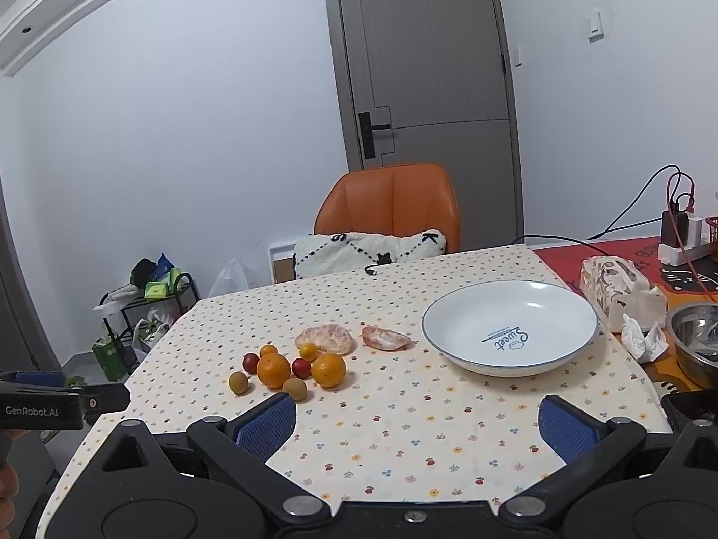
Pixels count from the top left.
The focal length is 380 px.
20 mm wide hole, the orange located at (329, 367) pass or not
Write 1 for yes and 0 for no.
0
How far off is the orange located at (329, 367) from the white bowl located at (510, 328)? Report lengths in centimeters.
~22.6 cm
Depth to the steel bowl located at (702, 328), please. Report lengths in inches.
~14.2 in
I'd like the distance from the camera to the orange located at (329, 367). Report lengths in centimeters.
~40.3 cm
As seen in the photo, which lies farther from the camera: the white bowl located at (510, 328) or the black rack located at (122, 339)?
the black rack
